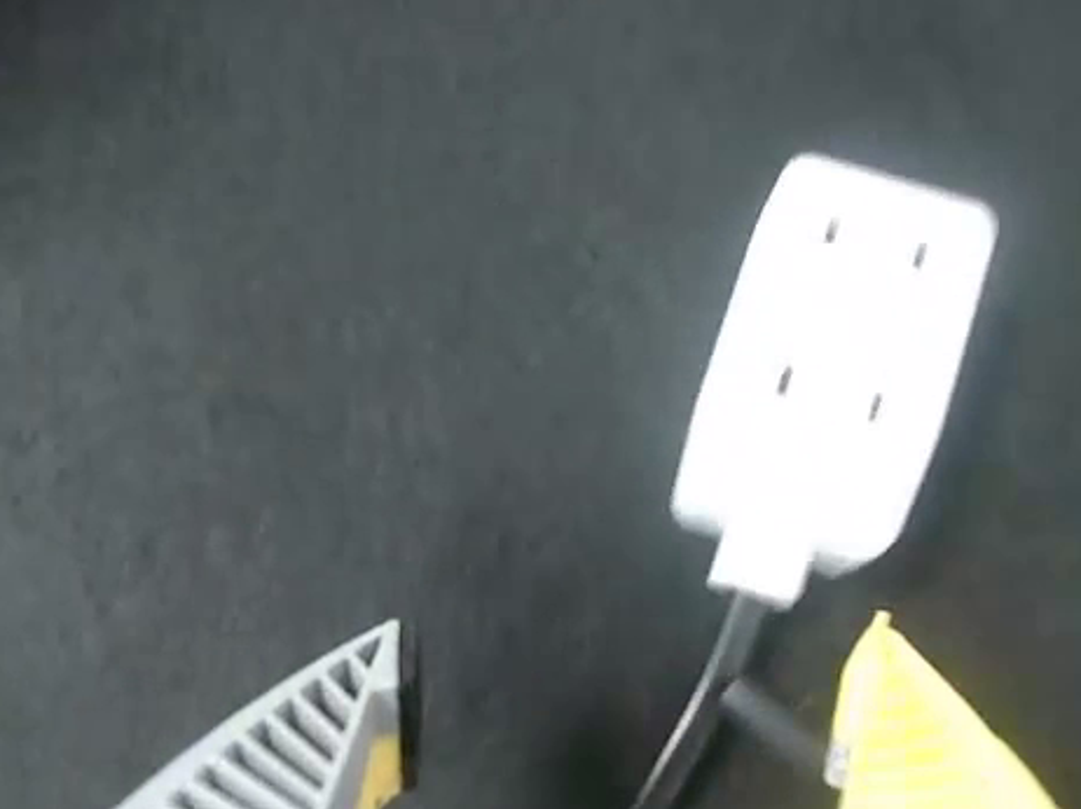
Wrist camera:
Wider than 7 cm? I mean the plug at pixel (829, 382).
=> nope
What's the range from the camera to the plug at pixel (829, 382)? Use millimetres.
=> 136 mm
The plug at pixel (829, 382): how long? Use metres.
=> 0.059 m
